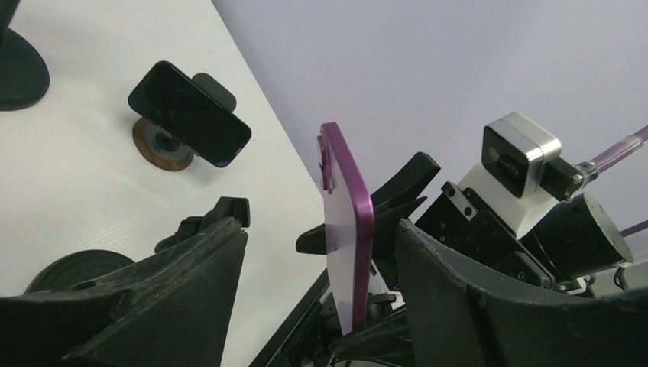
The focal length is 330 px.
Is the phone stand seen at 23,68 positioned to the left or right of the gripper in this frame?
left
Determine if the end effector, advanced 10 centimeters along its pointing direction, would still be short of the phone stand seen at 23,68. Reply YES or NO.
YES
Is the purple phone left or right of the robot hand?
right
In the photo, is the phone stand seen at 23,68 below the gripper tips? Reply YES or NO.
NO
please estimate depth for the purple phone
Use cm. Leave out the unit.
14.3
